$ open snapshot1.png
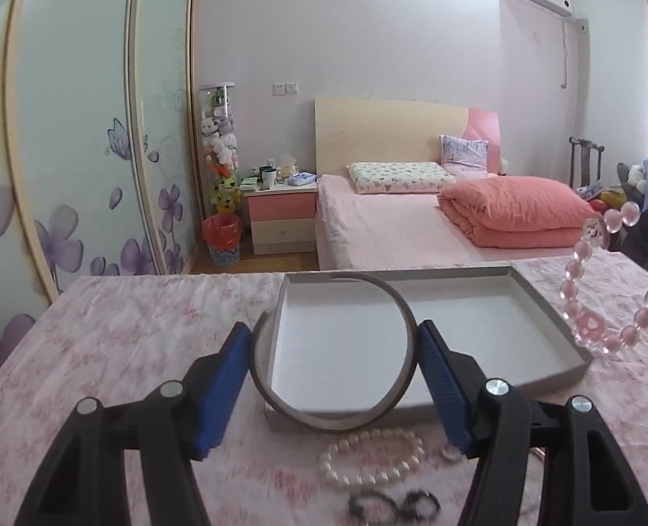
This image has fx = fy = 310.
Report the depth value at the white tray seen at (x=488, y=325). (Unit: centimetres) That's 33.7 centimeters.
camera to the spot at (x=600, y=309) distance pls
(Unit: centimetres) I'd say 33.2 centimeters.
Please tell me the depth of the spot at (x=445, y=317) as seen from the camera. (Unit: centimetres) 35.7 centimeters from the camera.
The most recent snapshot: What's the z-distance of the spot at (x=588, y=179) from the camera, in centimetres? Close to 187.8 centimeters.
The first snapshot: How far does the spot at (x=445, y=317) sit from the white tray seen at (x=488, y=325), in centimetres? My estimate is 5.6 centimeters.
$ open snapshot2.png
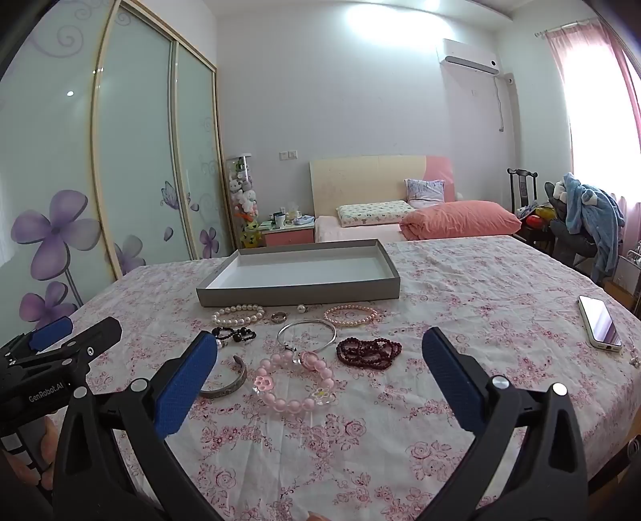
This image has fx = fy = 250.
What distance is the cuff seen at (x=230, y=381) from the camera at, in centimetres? 22.9 centimeters.
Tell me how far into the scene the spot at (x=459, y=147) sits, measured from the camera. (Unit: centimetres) 221.4 centimeters.
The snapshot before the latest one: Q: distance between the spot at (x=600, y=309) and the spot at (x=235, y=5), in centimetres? I'd say 251.7 centimeters.
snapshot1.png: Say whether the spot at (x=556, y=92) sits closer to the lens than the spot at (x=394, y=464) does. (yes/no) No
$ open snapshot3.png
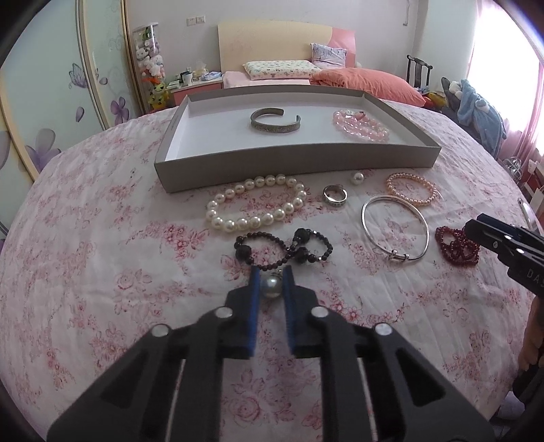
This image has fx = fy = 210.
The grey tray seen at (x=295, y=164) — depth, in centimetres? About 17.9 centimeters from the camera.
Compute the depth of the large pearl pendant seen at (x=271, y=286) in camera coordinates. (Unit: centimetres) Maybe 11.9 centimeters.
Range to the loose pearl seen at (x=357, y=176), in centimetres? Somewhere near 18.0 centimeters.
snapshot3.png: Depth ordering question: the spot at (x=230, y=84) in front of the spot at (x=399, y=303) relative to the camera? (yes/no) No
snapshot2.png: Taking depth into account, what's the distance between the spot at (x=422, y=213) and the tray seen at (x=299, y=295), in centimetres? I get 122.0 centimeters.
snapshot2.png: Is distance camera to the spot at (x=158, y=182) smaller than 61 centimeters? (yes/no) No
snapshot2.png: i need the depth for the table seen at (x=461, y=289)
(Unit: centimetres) Roughly 35.3 centimeters.
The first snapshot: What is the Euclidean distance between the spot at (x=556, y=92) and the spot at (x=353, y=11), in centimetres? 201.6 centimeters or so.
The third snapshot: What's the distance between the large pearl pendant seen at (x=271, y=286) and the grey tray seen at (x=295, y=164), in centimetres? About 10.9 centimeters apart.
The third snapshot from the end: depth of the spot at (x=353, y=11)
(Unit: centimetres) Maybe 168.3 centimeters.
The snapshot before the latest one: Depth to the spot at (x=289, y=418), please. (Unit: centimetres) The spot at (x=289, y=418) sits about 18.3 centimeters away.
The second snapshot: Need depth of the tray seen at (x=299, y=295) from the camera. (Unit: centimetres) I'd estimate 36.1 centimeters.
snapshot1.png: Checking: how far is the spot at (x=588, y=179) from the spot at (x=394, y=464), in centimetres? 290.7 centimeters
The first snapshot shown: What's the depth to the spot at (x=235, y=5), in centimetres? 158.9 centimeters from the camera.
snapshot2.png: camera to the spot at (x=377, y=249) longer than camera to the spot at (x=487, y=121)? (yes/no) No
